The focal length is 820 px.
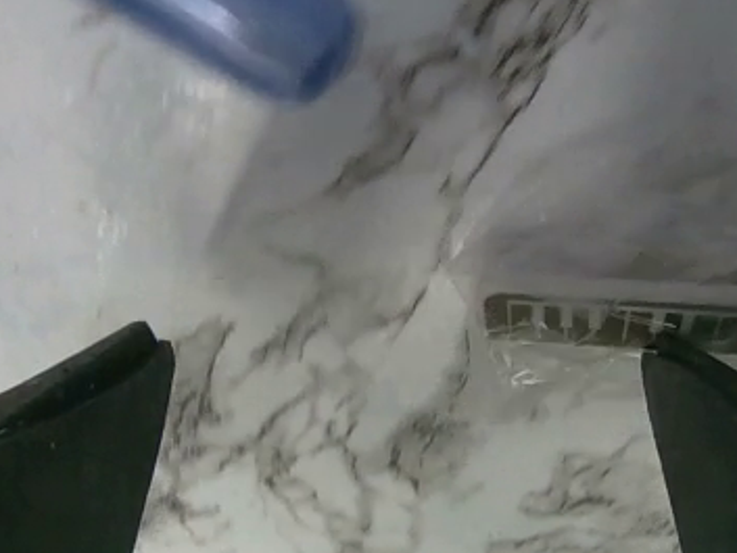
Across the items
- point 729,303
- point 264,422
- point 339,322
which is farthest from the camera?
point 264,422

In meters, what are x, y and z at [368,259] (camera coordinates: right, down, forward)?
(0.000, -0.003, 0.156)

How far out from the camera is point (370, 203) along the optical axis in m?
0.15

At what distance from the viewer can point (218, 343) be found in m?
0.18

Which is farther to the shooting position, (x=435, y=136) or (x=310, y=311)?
(x=310, y=311)

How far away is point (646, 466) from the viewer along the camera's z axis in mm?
171

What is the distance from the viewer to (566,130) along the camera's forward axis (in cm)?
13.2

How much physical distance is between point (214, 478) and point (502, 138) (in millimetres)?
116

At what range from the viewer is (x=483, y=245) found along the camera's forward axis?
14.8 centimetres

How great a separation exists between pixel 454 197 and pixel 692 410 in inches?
2.10

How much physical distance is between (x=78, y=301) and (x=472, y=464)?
92 mm

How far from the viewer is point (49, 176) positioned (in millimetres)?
161

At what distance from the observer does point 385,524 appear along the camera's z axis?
0.658ft

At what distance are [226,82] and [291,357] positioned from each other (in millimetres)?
61

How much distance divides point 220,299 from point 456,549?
0.284 ft

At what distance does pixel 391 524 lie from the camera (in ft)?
0.66

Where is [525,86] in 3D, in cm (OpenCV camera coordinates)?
(2.5, -3.0, 12.9)

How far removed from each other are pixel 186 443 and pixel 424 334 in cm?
7.0

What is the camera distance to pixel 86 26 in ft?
0.46

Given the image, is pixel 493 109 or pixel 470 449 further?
pixel 470 449

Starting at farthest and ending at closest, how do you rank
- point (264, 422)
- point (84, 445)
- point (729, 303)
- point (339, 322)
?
point (264, 422)
point (339, 322)
point (729, 303)
point (84, 445)

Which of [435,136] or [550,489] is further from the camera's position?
[550,489]

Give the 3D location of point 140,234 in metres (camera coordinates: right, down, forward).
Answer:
(-0.044, -0.008, 0.164)
